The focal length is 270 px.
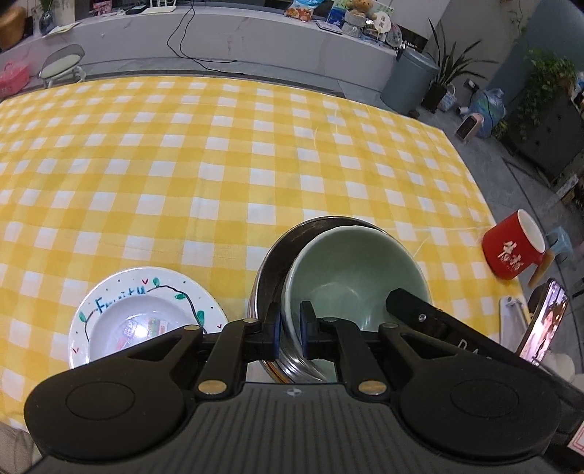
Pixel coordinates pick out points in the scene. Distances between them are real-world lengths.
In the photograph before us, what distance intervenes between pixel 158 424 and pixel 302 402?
0.107ft

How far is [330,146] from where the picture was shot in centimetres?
38.1

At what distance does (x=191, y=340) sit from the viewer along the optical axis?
0.08 m

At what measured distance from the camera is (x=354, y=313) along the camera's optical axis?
0.17 m

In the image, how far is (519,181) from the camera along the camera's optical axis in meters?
1.60

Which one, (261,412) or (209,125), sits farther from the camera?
(209,125)

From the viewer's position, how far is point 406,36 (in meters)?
1.32

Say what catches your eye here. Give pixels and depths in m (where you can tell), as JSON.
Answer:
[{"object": "pale green bowl", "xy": [350, 270], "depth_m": 0.169}, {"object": "white plate", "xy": [120, 281], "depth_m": 0.193}, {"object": "phone", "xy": [544, 328]}, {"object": "steel bowl", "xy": [277, 255], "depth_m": 0.156}, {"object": "checked cloth", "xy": [219, 164], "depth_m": 0.308}, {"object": "red mug", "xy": [511, 252], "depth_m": 0.300}]

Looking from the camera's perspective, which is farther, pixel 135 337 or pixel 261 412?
pixel 135 337

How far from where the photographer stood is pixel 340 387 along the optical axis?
0.06m

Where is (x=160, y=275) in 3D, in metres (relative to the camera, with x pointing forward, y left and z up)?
(0.206, 0.109, -0.026)

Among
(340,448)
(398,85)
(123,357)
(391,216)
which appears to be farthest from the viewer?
(398,85)

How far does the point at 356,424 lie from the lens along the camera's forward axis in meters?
0.05

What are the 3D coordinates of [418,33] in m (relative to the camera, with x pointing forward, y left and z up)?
(1.287, -0.855, 1.427)

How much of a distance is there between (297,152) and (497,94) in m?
2.24

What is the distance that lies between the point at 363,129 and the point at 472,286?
1.014 ft

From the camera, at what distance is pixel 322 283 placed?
16.8 centimetres

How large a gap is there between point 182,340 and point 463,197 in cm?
49.5
